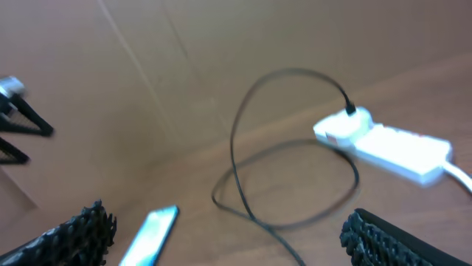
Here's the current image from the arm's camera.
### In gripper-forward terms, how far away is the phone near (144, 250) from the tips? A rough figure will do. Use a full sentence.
The along-axis distance from the fingertips to the phone near (144, 250) works out to 21 cm.

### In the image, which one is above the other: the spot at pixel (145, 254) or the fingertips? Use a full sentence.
The fingertips appear above the spot at pixel (145, 254) in the image.

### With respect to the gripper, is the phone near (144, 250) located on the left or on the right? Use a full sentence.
From the hand's current position, the phone near (144, 250) is to the left.

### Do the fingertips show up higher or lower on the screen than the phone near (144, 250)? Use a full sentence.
In the photo, the fingertips appear higher than the phone near (144, 250).

